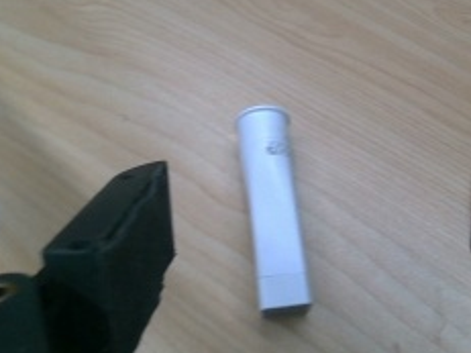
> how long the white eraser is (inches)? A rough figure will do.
3 in
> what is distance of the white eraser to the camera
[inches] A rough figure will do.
8 in
